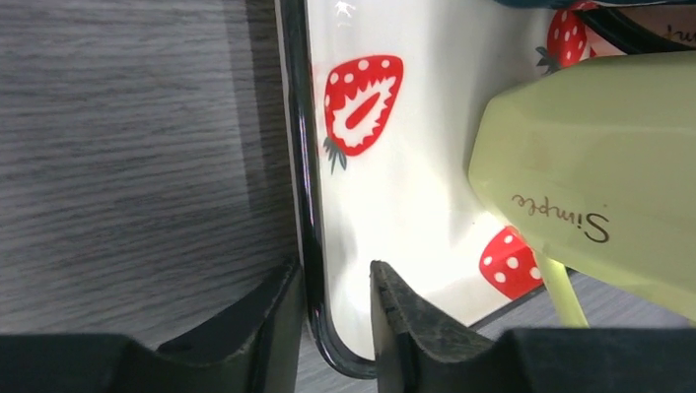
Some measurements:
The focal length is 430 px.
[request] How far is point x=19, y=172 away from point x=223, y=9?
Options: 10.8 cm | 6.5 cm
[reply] 6.5 cm
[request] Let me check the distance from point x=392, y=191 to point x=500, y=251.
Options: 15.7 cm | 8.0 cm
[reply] 8.0 cm
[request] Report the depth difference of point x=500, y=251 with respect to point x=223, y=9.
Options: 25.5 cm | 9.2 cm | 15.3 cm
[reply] 9.2 cm
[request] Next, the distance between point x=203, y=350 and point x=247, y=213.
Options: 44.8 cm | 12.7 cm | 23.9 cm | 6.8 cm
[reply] 6.8 cm
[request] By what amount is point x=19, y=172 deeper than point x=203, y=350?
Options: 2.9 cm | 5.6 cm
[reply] 2.9 cm
